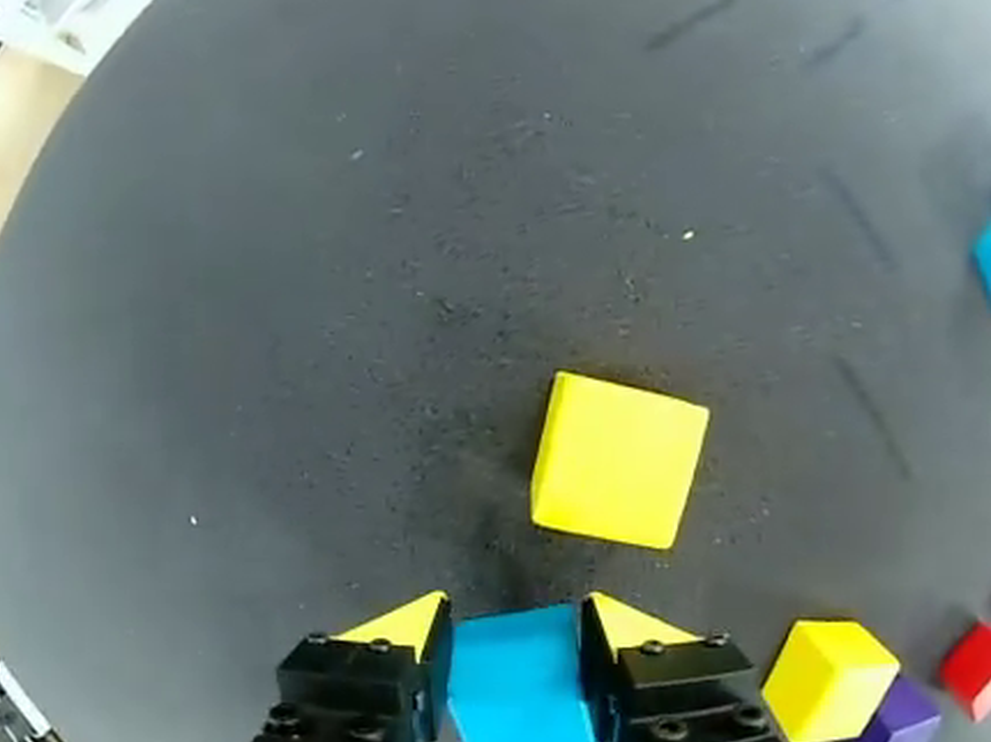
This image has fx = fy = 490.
Operator: Any idea how wide the yellow cube at pixel [618, 445] is?
Robot: about 3.1 centimetres
Operator: How far off is the end blue cube at pixel [517, 703] from the yellow cube at pixel [618, 445]?
Robot: about 6.3 centimetres
Operator: how far away is the yellow cube at pixel [618, 445] from the camera in this shot
Robot: about 9.2 centimetres
Operator: Give me the range from the camera to the end blue cube at pixel [517, 703].
Robot: about 9.6 centimetres
